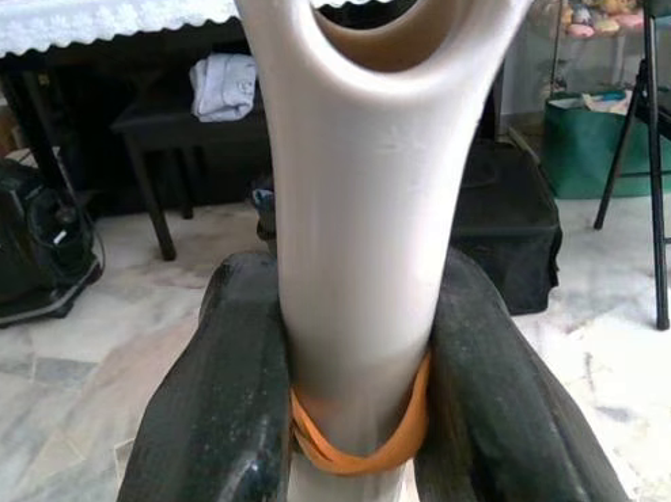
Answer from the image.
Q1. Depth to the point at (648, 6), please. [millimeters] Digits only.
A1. 1170

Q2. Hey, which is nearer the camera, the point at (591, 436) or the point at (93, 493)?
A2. point at (591, 436)

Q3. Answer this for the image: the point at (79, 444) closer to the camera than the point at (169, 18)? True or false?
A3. True

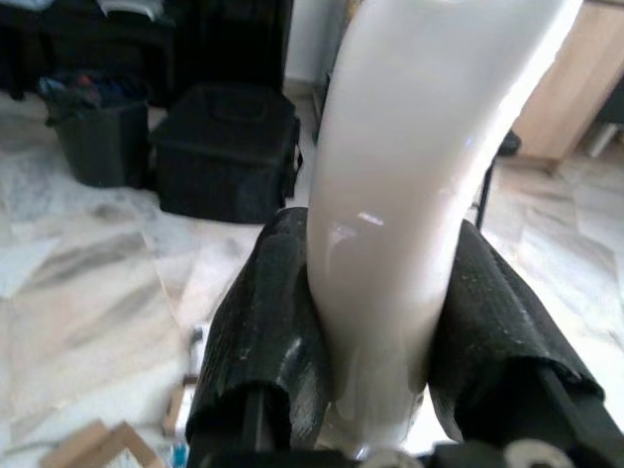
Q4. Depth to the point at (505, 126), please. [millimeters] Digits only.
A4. 70

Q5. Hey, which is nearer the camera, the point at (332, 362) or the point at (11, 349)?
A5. point at (332, 362)

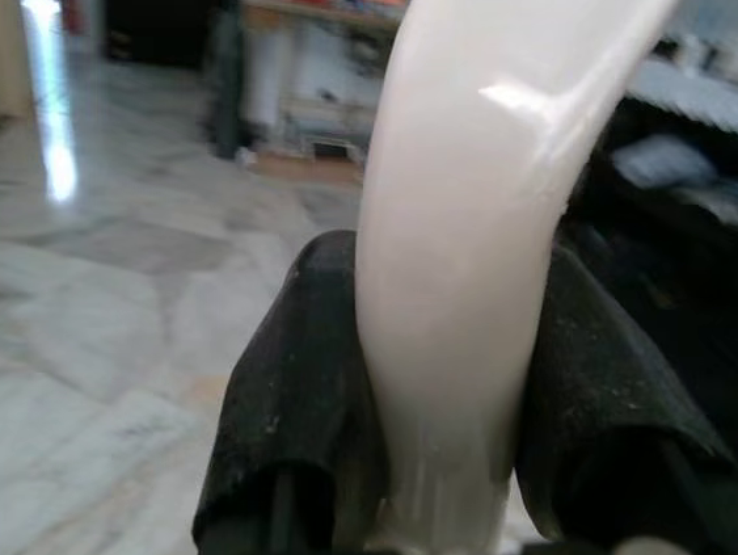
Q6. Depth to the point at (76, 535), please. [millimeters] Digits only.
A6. 852

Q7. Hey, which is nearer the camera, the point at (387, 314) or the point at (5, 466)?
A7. point at (387, 314)

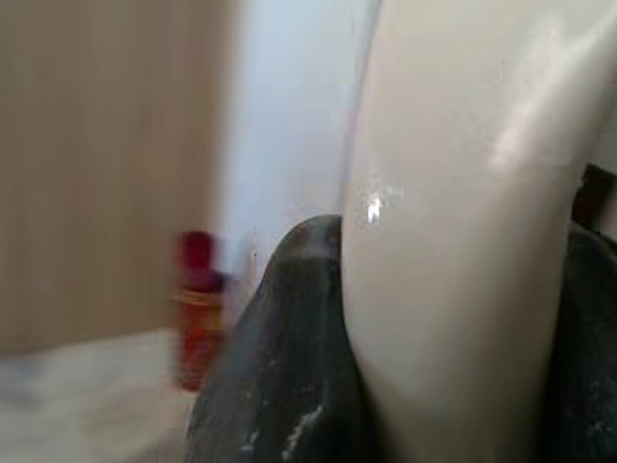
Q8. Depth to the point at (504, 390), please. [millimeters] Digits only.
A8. 58

